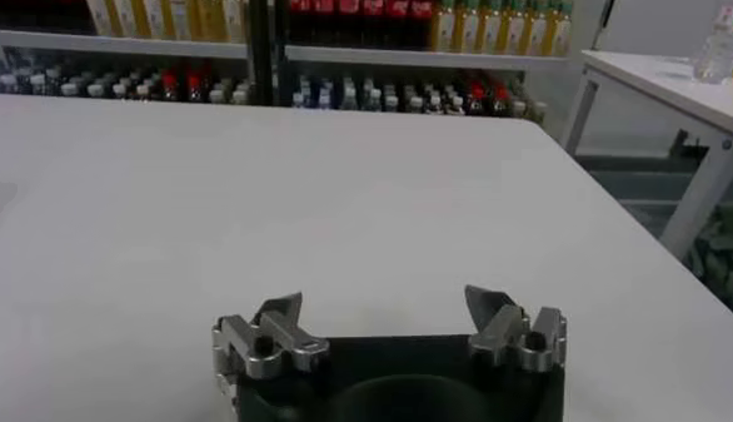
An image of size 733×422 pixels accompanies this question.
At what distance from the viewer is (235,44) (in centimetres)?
120.5

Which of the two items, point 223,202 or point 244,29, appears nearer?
point 223,202

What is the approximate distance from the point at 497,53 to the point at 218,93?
0.887m

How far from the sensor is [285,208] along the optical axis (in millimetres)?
384

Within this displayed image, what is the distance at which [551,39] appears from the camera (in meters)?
1.258

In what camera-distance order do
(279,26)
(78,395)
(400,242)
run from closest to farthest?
(78,395) < (400,242) < (279,26)

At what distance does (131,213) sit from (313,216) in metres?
0.157

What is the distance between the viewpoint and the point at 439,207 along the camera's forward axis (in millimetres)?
401

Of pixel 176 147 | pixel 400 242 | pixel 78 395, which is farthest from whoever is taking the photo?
pixel 176 147

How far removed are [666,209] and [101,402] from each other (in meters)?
1.616

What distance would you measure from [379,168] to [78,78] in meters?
1.313

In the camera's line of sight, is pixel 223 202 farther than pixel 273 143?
No

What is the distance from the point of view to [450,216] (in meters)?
0.390

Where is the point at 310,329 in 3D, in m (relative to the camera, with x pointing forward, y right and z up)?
(0.266, -0.036, -0.076)

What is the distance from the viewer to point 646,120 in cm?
204.9

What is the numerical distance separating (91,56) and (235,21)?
62.3 cm

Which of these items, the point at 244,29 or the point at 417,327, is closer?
the point at 417,327

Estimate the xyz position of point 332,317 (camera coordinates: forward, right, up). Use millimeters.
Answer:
(276, -23, -71)

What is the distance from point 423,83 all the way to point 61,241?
1.336 metres

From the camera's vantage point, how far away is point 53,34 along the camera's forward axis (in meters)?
1.147

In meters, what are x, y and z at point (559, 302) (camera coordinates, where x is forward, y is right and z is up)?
(0.301, 0.144, -0.068)

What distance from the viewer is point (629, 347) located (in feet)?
0.879

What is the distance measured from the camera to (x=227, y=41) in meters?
1.217
